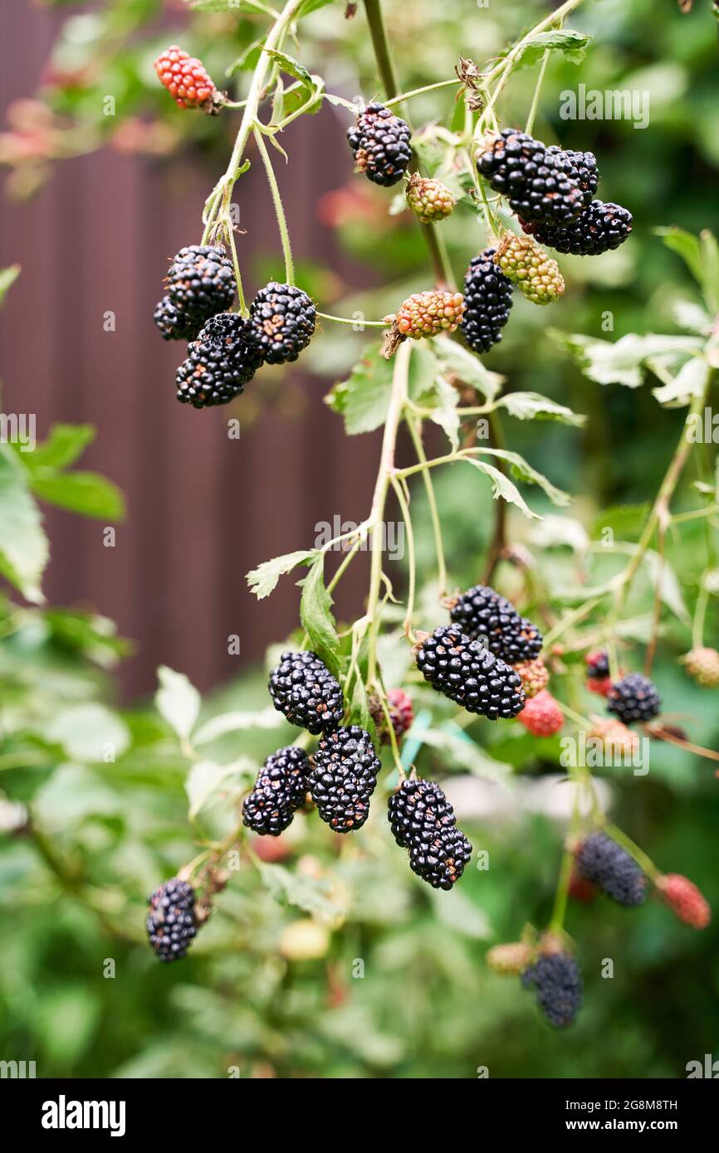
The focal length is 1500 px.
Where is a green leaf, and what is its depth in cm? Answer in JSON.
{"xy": [320, 615], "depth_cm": 33.5}
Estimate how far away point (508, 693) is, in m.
0.327
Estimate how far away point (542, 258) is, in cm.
31.9
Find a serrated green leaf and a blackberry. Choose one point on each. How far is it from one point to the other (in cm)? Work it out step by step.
Serrated green leaf: pixel (276, 571), depth: about 33.7 cm
Blackberry: pixel (428, 833), depth: about 32.6 cm
Difference in the image plane: about 6.6 cm
Depth difference = 33.7 - 32.6 = 1.1 cm
Distance = sqrt(difference in the image plane^2 + depth difference^2) = sqrt(6.6^2 + 1.1^2) = 6.7 cm
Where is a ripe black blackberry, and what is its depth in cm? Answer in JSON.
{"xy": [470, 673], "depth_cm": 32.5}
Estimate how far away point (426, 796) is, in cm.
33.1
